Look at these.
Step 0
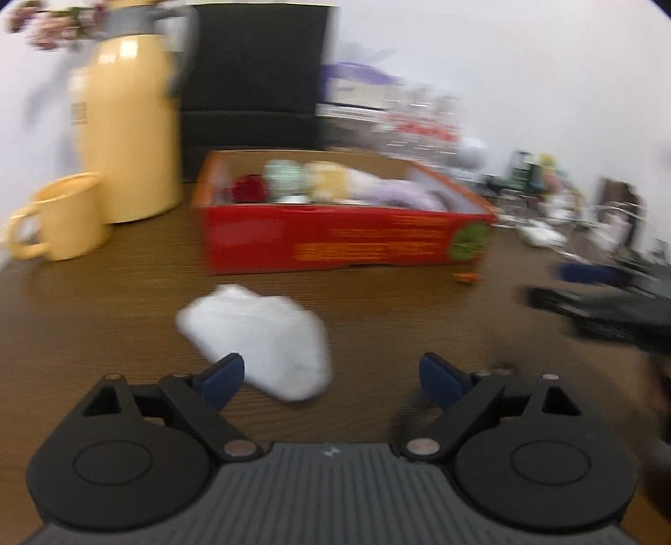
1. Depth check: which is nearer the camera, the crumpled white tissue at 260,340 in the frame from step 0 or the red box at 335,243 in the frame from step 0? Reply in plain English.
Between the crumpled white tissue at 260,340 in the frame from step 0 and the red box at 335,243 in the frame from step 0, the one closer to the camera is the crumpled white tissue.
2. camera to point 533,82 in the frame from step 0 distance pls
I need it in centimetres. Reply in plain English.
The distance from the camera to point 533,82 in the frame from step 0 comes out to 57.5 centimeters.
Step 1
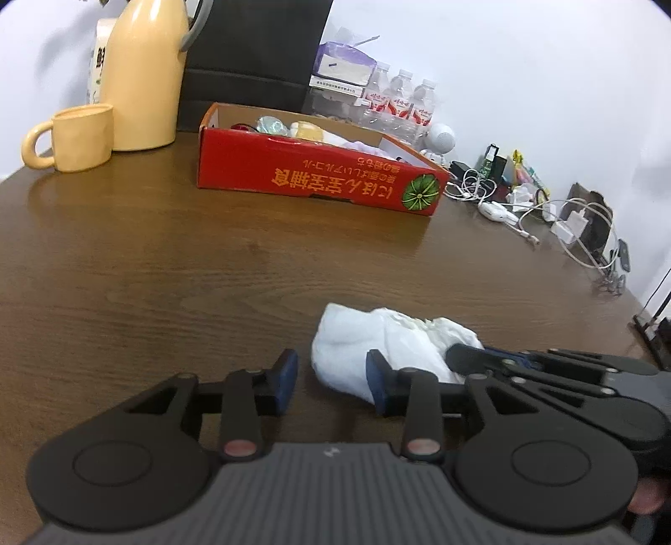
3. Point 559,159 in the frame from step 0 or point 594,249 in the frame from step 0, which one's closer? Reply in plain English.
In the comparison between point 594,249 in the frame from step 0 and point 559,159 in the frame from step 0, the closer to the camera is point 594,249 in the frame from step 0.
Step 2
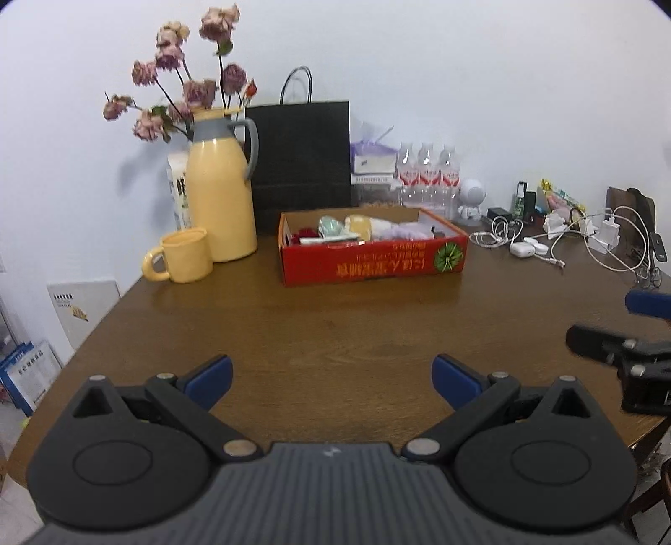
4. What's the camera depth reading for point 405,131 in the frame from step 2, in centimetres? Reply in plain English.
Relative to the camera, point 405,131 in the frame from step 2 sits at a depth of 78.1 centimeters.
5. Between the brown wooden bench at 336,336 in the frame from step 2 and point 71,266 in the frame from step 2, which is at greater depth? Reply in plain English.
Of the brown wooden bench at 336,336 in the frame from step 2 and point 71,266 in the frame from step 2, the one with the larger depth is point 71,266 in the frame from step 2.
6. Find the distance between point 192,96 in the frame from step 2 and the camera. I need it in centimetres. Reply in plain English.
The z-distance from the camera to point 192,96 in the frame from step 2 is 52.4 centimeters.
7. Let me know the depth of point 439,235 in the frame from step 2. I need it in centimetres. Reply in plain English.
Judging by eye, point 439,235 in the frame from step 2 is 63.1 centimeters from the camera.
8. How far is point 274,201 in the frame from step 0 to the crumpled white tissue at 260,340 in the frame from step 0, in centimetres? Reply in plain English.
Between point 274,201 in the frame from step 0 and the crumpled white tissue at 260,340 in the frame from step 0, the distance is 25.1 centimeters.
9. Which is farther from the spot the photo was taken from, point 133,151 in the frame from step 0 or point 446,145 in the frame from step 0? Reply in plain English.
Between point 133,151 in the frame from step 0 and point 446,145 in the frame from step 0, the one lying at greater depth is point 446,145 in the frame from step 0.
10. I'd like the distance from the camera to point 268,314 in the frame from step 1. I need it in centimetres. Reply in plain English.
The estimated depth of point 268,314 in the frame from step 1 from the camera is 20.2 centimeters.
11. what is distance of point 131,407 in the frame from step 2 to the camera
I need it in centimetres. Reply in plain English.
Point 131,407 in the frame from step 2 lies at roughly 7.8 centimeters from the camera.
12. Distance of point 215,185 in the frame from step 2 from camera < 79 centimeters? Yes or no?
Yes.
